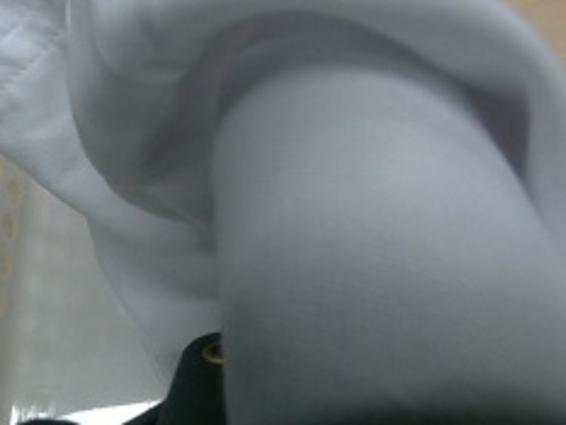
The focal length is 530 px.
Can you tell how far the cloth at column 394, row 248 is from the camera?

Around 56 mm.

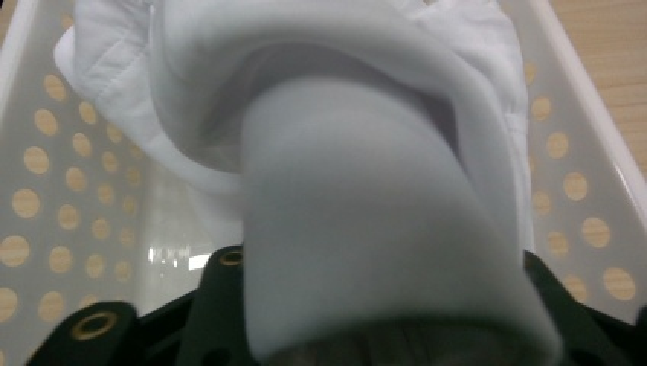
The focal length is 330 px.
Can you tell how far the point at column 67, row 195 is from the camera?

Around 111 mm.

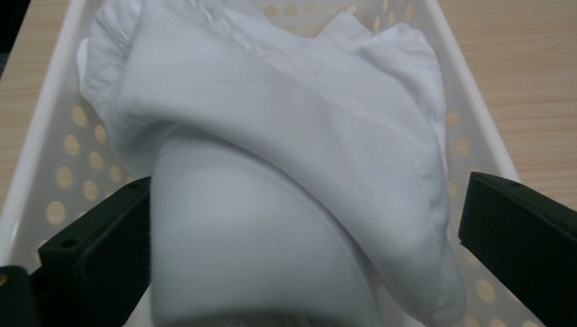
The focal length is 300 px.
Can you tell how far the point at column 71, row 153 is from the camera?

Around 117 mm.

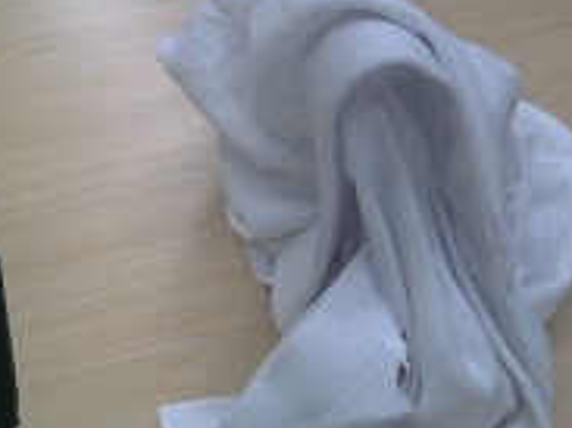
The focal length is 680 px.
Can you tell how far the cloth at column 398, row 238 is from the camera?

Around 194 mm.

